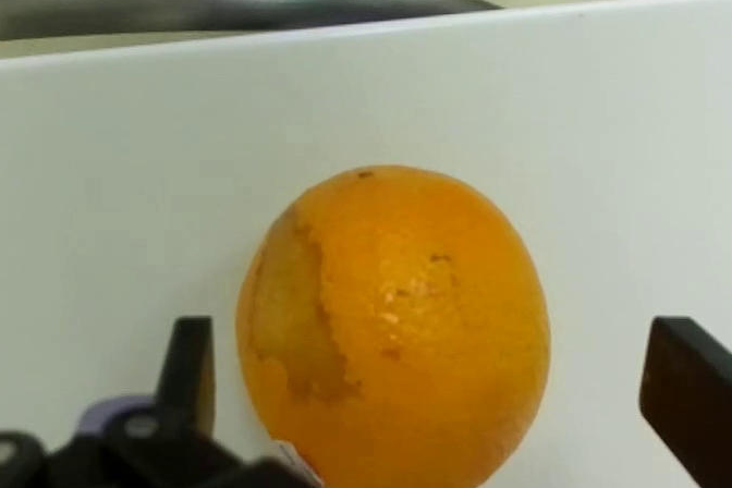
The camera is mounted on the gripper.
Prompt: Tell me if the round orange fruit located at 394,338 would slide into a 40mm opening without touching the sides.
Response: nope

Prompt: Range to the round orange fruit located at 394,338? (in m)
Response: roughly 0.179m

